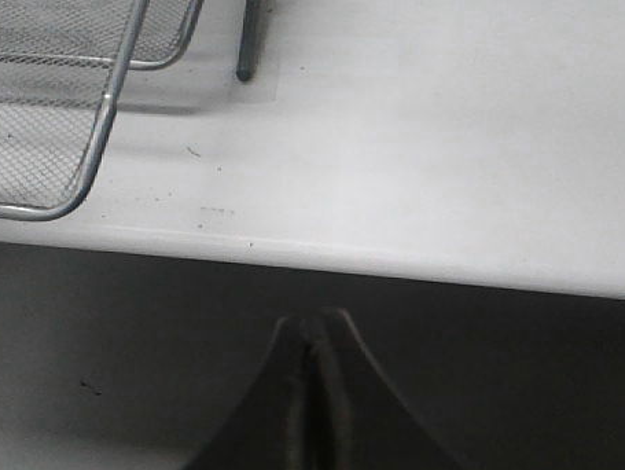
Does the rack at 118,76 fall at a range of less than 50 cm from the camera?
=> yep
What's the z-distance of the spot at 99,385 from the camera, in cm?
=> The depth is 107.0 cm.
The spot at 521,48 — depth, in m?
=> It's 0.416 m away.
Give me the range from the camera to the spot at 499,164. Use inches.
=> 15.2 in, roughly.
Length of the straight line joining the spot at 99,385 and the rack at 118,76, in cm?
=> My estimate is 86.8 cm.
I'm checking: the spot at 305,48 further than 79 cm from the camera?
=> nope
